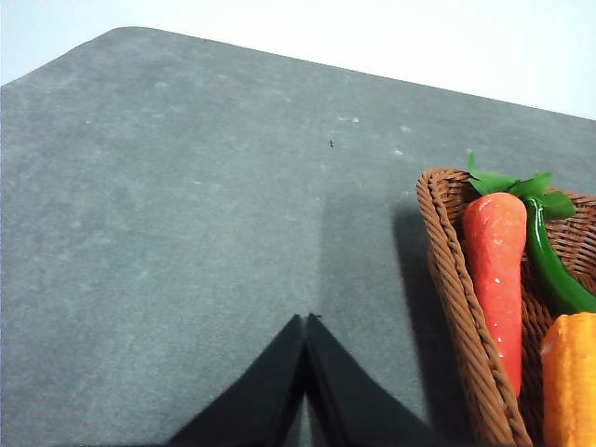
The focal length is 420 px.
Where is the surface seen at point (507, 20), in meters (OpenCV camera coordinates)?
(0.300, -0.306, 0.645)

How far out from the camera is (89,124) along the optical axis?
15.86 inches

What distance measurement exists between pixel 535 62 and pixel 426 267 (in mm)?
526

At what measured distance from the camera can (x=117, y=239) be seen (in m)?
0.291

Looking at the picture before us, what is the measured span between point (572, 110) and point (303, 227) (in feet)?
2.021

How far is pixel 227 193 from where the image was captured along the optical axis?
0.359 meters

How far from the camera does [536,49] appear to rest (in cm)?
66.6

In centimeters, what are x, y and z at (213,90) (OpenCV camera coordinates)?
(-11.9, -16.3, 52.4)

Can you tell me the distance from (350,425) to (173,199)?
29.5cm

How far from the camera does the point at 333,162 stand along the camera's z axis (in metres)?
0.436

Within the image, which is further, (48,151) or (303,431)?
(48,151)

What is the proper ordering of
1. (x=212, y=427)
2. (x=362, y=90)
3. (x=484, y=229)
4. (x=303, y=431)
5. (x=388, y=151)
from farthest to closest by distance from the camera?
(x=362, y=90), (x=388, y=151), (x=484, y=229), (x=303, y=431), (x=212, y=427)

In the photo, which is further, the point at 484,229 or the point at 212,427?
the point at 484,229

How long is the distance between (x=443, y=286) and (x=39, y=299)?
0.743 ft

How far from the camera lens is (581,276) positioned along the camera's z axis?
0.340 m

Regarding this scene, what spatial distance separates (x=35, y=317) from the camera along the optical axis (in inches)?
9.14

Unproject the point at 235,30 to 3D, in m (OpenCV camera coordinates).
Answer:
(-0.119, -0.306, 0.674)

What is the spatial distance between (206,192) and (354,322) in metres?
0.167

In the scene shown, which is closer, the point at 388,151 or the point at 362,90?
the point at 388,151

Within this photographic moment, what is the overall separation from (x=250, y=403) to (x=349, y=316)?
0.665 ft

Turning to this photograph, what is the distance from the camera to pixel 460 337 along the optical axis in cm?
20.0

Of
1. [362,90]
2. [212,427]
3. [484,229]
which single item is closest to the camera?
[212,427]

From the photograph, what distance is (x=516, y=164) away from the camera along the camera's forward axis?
0.516 metres
